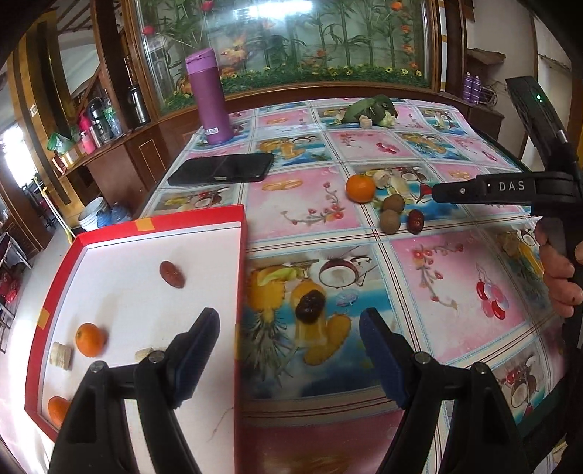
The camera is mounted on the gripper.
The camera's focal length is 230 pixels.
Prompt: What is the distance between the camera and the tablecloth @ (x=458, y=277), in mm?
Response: 168 millimeters.

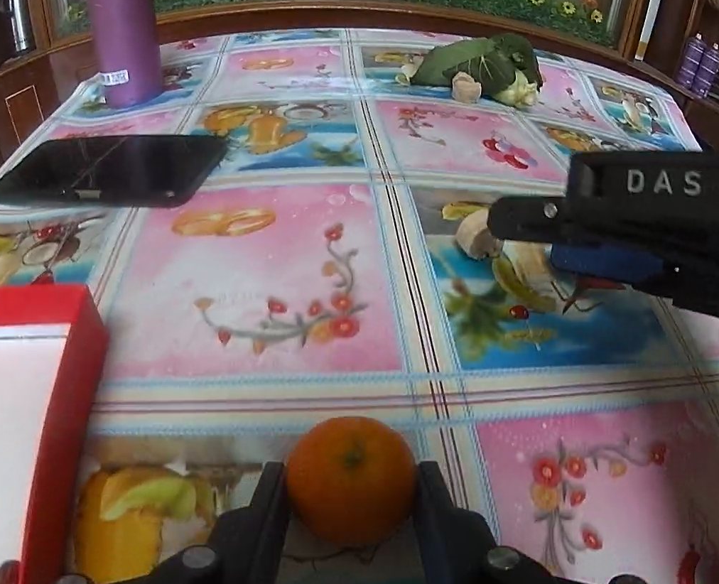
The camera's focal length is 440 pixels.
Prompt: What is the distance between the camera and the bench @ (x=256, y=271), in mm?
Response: 193 millimeters.

